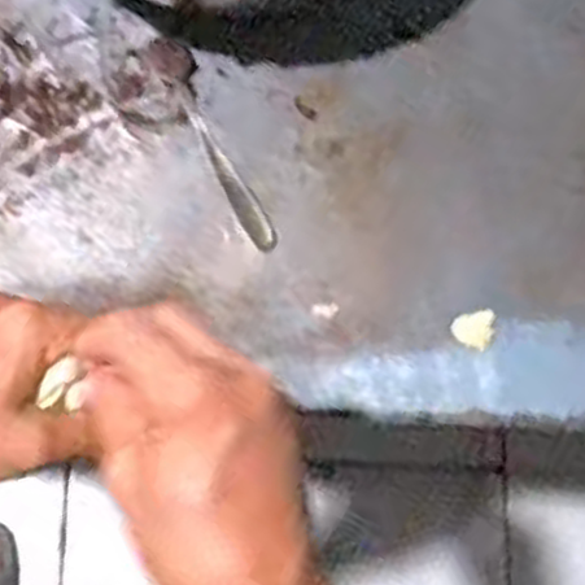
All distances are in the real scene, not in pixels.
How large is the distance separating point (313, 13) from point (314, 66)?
0.037 m

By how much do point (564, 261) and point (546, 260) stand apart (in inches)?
0.49

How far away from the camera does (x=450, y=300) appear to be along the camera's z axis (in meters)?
0.698

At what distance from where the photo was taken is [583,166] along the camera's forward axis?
2.410 feet

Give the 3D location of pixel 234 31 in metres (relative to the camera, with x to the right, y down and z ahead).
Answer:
(-0.041, -0.185, 0.701)

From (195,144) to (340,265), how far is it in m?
0.132

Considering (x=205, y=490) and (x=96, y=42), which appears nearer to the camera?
(x=205, y=490)

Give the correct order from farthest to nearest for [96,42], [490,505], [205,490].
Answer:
1. [490,505]
2. [96,42]
3. [205,490]

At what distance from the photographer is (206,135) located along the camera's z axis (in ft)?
2.288

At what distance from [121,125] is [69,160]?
44 mm

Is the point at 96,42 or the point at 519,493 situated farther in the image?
the point at 519,493

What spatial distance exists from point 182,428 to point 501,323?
0.382m

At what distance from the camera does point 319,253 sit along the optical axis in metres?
0.690

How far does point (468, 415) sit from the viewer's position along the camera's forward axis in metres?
0.685

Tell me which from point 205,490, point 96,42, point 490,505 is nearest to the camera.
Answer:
point 205,490

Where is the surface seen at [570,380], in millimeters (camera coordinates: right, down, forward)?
(184, 58, 689)

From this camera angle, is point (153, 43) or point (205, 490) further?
point (153, 43)

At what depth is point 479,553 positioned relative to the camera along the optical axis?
4.576 ft

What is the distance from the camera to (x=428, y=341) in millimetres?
690

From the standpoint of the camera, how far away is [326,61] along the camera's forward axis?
0.716 meters

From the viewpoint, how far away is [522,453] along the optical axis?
4.625 ft

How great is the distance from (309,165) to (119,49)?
159mm

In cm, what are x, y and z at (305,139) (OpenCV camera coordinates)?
(0.9, -10.8, 70.4)
